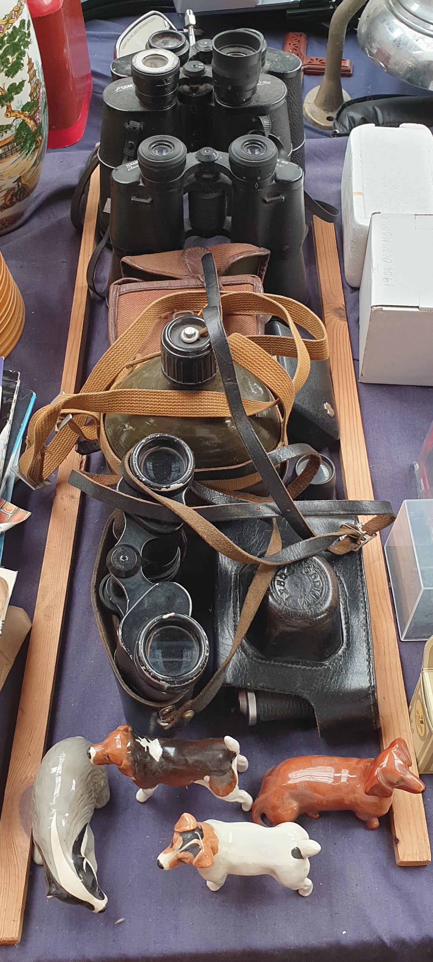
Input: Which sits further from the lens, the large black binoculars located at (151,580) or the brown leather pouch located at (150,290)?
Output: the brown leather pouch
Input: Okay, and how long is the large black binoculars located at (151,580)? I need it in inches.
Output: ~6 in
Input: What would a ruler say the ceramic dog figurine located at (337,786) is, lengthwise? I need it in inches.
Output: ~4 in
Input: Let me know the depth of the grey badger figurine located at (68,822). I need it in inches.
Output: ~26 in
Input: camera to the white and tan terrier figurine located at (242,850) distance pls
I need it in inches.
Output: ~25 in
